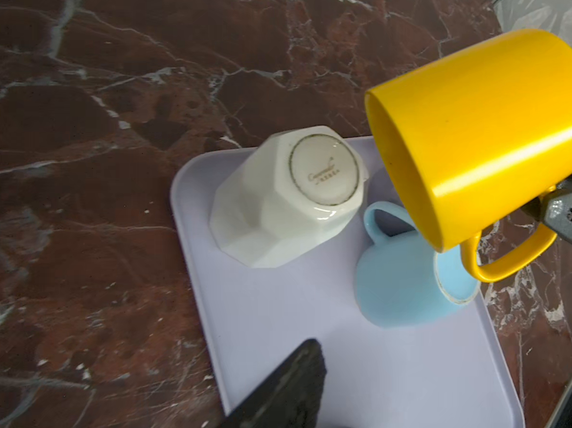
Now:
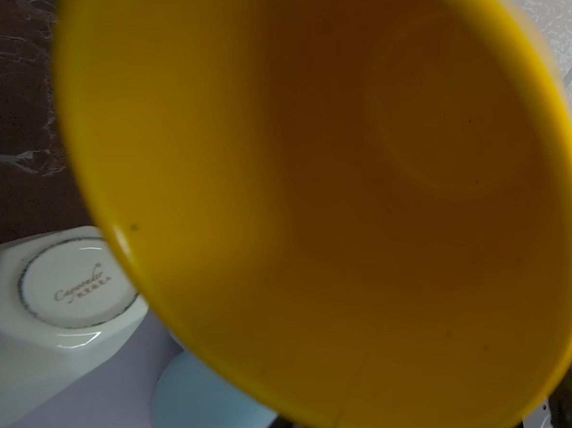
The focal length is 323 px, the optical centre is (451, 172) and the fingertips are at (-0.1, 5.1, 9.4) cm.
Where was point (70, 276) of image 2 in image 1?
[316, 163]
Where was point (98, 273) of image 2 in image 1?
[332, 165]
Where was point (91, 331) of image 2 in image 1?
[330, 209]
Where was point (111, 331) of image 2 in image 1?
[341, 212]
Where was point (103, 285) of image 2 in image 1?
[334, 175]
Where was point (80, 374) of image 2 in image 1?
[322, 241]
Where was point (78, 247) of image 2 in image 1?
[320, 141]
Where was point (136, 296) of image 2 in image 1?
[357, 186]
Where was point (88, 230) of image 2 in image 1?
[325, 129]
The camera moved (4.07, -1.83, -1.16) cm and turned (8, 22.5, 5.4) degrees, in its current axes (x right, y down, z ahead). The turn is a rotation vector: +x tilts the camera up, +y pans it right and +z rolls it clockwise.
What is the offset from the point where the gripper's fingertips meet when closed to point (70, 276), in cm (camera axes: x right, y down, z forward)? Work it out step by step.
Same point in image 1: (316, 163)
Lens distortion: small
Without the rotation = (316, 163) rotated by (-8, -22.5, -5.4) degrees = (125, 237)
Parallax in x = 125 - 70 = 55 px
Pixels from centre = 125 - 451 = -326 px
Depth = (focal length * move right - pixels from centre * move ahead) / parallax = (323 * 4.07 - (-326) * (-1.16)) / 55 = (1314.61 - 378.16) / 55 = 936.45 / 55 = 17.0 cm
Right of the camera ≈ -20.1 cm
Down from the camera ≈ 5.1 cm
Offset = (right, down, depth) - fingertips = (-20.1, 5.1, 17.0) - (-0.1, 5.1, 9.4) = (-20.0, 0.0, 7.6) cm
If I closed now, would that point be between the fingertips? no
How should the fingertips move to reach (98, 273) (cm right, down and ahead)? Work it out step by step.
Same point in image 1: (332, 165)
Lens distortion: small
Without the rotation = (332, 165) rotated by (-8, -22.5, -5.4) degrees = (152, 237)
Parallax in x = 152 - 98 = 54 px
Pixels from centre = 152 - 451 = -299 px
Depth = (focal length * move right - pixels from centre * move ahead) / parallax = (323 * 4.07 - (-299) * (-1.16)) / 54 = (1314.61 - 346.84) / 54 = 967.77 / 54 = 17.9 cm
Right of the camera ≈ -19.6 cm
Down from the camera ≈ 5.2 cm
Offset = (right, down, depth) - fingertips = (-19.6, 5.2, 17.9) - (-0.1, 5.1, 9.4) = (-19.5, 0.1, 8.5) cm
If I closed now, would that point be between the fingertips? no
